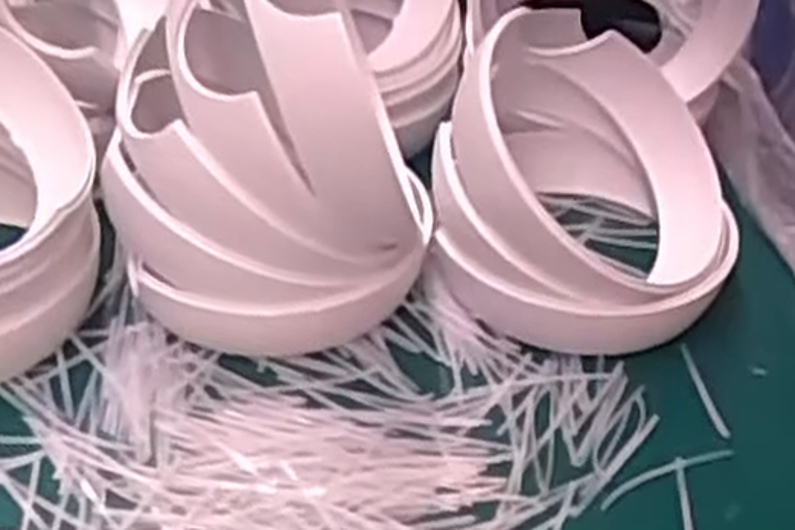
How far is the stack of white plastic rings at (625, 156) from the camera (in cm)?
45.0
